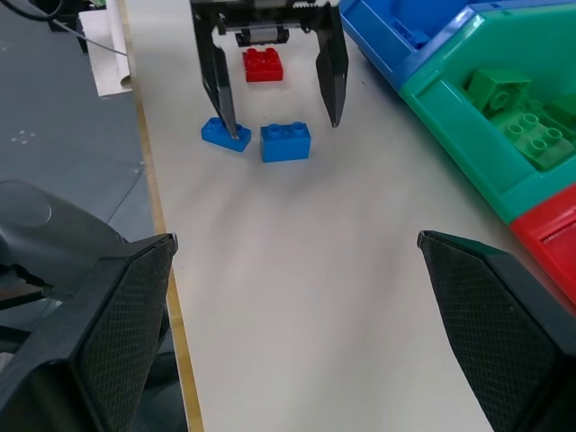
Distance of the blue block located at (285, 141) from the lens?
Approx. 0.236 m

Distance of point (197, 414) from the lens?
Approx. 0.152 m

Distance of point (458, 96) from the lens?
Approx. 0.230 m

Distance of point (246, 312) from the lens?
Approx. 0.181 m

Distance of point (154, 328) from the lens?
Approx. 0.084 m

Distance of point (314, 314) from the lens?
Approx. 0.182 m

